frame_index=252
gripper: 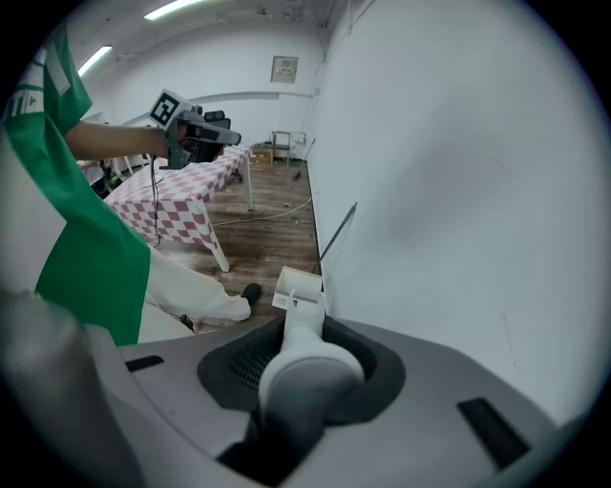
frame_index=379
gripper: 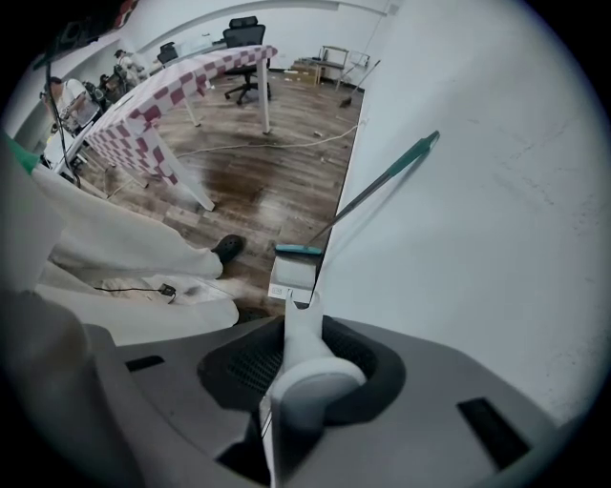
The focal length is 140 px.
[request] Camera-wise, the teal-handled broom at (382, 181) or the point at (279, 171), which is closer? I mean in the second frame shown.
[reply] The closer one is the teal-handled broom at (382, 181).
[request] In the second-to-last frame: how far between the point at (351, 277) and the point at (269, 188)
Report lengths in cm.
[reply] They're about 194 centimetres apart.
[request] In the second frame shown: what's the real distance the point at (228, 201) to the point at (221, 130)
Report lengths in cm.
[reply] ~93 centimetres
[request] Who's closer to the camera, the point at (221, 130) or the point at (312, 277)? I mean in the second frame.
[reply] The point at (312, 277).
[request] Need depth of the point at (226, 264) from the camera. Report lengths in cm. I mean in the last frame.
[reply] Maybe 80 centimetres.
